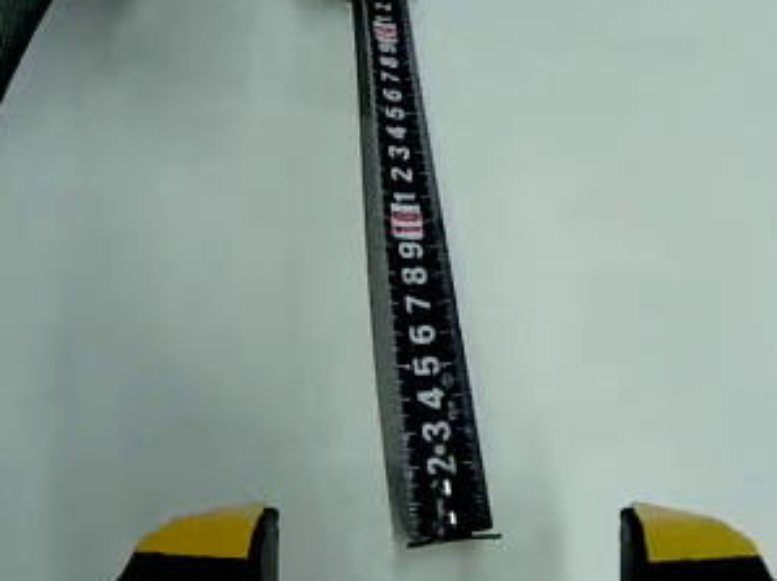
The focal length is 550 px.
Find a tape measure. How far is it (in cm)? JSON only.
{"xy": [436, 462], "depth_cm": 14.5}
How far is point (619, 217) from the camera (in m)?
0.20
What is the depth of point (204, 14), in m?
0.25
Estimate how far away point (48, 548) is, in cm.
13.5
